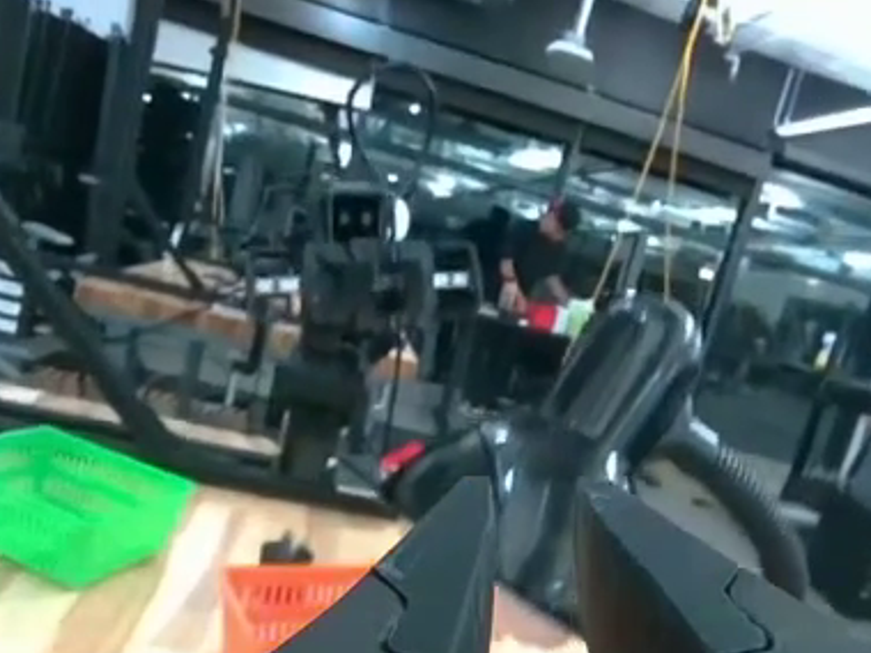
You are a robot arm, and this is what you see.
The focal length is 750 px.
Q1. Is the orange bin seen at (279, 598) on the gripper's right or left side? Tell me briefly.
A1. Hmm, left.

Q2. Depth to the orange bin seen at (279, 598), please. In m, please. Tell me briefly.
A2. Estimated at 0.472m.

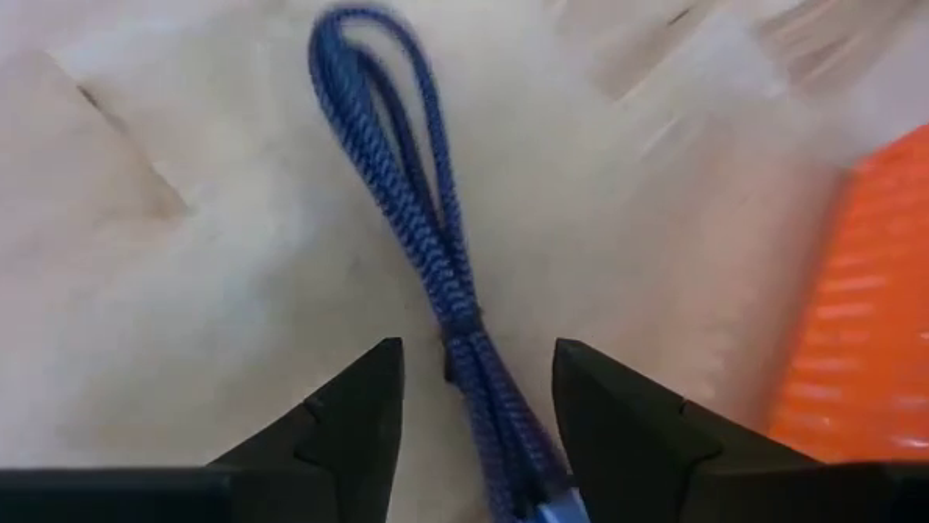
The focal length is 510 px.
Q3. Is the orange bin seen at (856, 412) on the gripper's right or left side? Tell me briefly.
A3. Hmm, right.

Q4. Depth to the orange bin, please. In m, please. Tell me briefly.
A4. Estimated at 0.104m.

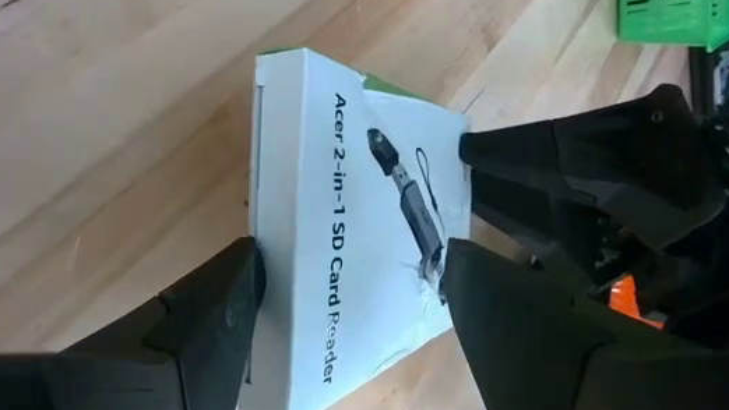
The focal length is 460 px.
Q5. Depth to the white box seen at (354, 310), please. In m, please. Tell me briefly.
A5. Estimated at 0.113m.

